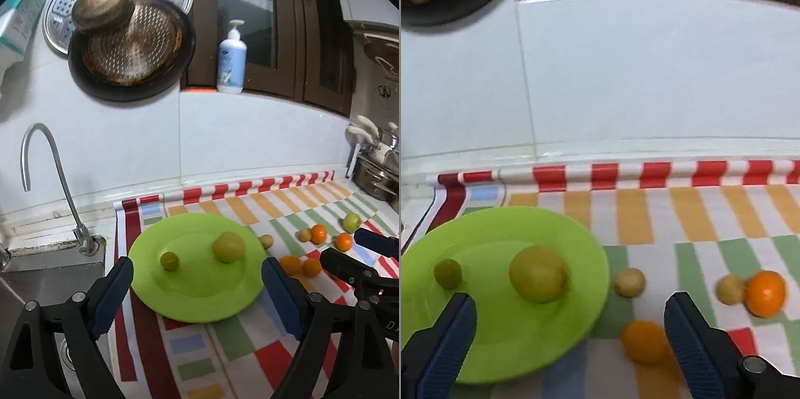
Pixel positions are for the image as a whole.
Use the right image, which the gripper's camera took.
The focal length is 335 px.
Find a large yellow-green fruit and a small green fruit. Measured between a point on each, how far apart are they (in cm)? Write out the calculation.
Large yellow-green fruit: pixel (538, 273), depth ≈ 26.9 cm
Small green fruit: pixel (447, 272), depth ≈ 30.1 cm
Gap in the image plane ≈ 9.2 cm
Depth gap = 30.1 − 26.9 = 3.2 cm
Distance = √(gap in the image plane² + depth gap²) = √(9.2² + 3.2²) = 9.7 cm
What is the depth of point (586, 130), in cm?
42.2
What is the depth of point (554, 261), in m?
0.276
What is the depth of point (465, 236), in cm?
36.5
